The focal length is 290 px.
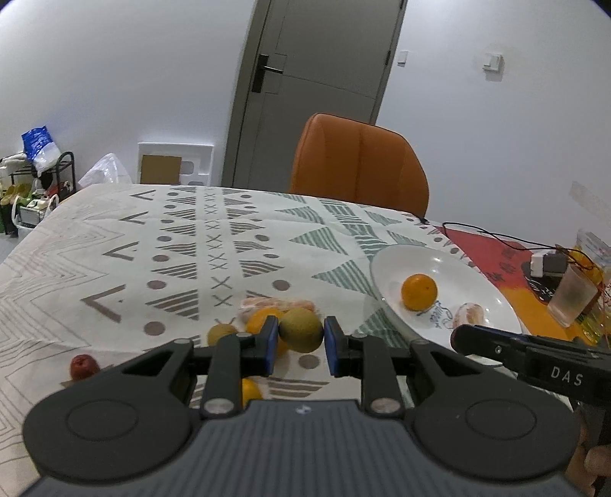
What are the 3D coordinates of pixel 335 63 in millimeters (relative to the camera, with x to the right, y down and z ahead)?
(192, -1141, 1408)

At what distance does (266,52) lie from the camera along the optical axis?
1.290 metres

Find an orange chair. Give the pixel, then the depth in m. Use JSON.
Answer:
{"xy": [359, 164], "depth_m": 0.821}

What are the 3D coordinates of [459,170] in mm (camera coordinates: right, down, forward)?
(675, -364, 1047)

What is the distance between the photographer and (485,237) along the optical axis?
25.78 inches

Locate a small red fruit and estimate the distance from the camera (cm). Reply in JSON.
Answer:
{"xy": [83, 366], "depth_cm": 14.0}

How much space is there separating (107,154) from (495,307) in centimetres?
175.1

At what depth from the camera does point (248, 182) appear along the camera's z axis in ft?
5.564

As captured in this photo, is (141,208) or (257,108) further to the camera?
(257,108)

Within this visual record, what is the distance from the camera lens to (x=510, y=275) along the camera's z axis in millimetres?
492

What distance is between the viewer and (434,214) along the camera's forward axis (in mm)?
1213

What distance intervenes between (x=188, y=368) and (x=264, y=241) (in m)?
0.287

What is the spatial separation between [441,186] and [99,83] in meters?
1.934

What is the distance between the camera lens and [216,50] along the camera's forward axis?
47.79 inches

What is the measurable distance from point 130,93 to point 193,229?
1484 millimetres

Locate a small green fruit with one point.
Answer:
[221,333]

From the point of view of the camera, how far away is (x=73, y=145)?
4.009 feet

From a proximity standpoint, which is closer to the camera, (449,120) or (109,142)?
(449,120)

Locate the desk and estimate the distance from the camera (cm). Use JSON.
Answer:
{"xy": [114, 244], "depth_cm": 28.2}

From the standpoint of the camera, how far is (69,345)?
6.33 inches

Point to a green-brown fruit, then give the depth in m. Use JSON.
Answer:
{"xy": [301, 330], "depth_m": 0.130}

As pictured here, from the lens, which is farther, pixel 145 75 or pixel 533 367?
pixel 145 75
